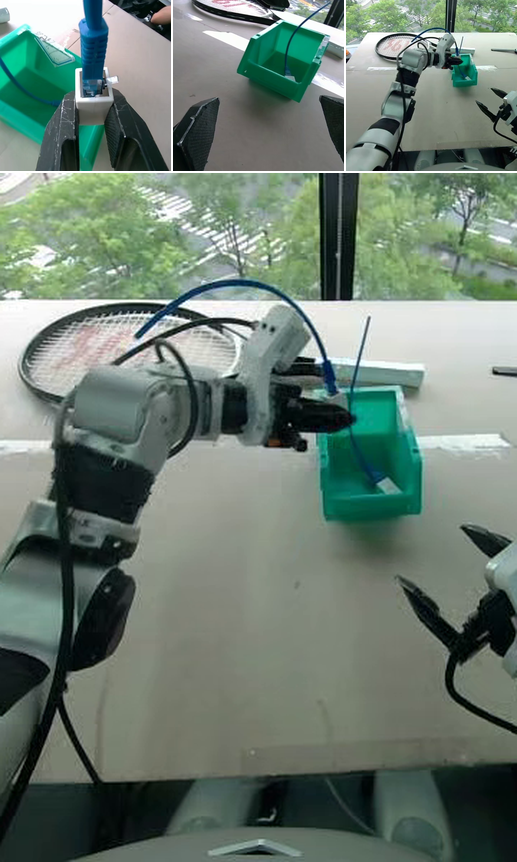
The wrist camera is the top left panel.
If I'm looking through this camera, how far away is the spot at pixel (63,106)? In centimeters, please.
7.2 centimeters.
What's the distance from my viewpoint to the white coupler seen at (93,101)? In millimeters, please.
71 millimeters.
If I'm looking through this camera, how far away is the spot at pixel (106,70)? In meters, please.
0.078 meters.
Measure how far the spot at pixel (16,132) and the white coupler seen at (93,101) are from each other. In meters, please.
0.164 meters.
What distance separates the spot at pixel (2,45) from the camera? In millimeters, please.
171 millimeters.
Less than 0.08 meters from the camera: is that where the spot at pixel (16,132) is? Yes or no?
No.
